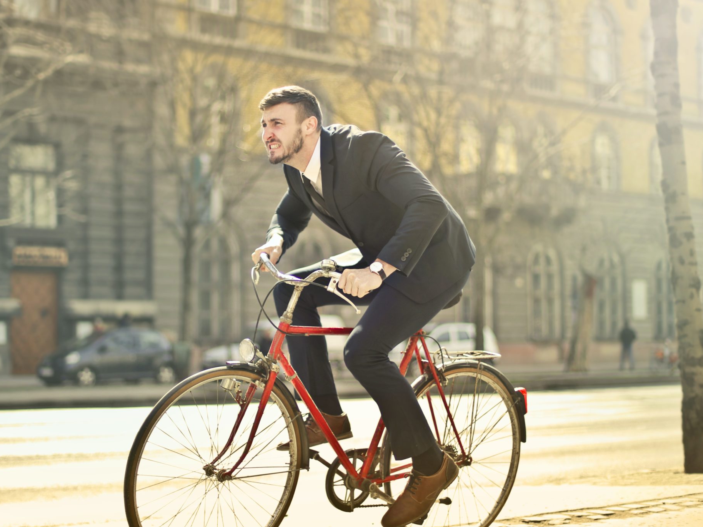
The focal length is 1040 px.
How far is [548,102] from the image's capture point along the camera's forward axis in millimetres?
40521

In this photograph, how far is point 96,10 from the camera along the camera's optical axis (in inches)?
1094

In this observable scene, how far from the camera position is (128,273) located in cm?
3039

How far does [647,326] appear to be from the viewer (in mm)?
44761

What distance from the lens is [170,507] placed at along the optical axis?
13.3 ft

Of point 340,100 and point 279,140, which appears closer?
point 279,140

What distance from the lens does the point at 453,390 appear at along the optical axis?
4.86 meters

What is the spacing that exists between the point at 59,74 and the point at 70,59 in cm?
363

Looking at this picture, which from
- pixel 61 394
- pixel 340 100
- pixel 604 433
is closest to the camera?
pixel 604 433

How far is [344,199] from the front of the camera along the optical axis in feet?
14.7

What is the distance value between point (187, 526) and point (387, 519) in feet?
2.75

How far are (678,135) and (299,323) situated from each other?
14.6ft

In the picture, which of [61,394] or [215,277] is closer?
[61,394]

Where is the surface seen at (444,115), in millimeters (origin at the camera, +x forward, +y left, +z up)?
(27988, -2472, 3954)

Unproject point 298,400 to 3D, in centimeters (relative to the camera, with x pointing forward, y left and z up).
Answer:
(442, 23, -58)

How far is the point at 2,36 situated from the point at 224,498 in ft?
81.3

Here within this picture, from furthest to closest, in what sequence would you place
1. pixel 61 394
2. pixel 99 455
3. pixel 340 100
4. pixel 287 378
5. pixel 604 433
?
pixel 340 100 > pixel 61 394 > pixel 604 433 > pixel 99 455 > pixel 287 378

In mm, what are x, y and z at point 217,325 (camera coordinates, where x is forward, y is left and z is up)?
(32761, 4205, -1936)

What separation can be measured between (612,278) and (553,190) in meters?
6.25

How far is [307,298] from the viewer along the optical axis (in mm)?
4573

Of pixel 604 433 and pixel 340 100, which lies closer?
pixel 604 433

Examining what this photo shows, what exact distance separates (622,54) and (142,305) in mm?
24248

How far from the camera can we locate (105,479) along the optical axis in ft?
25.7
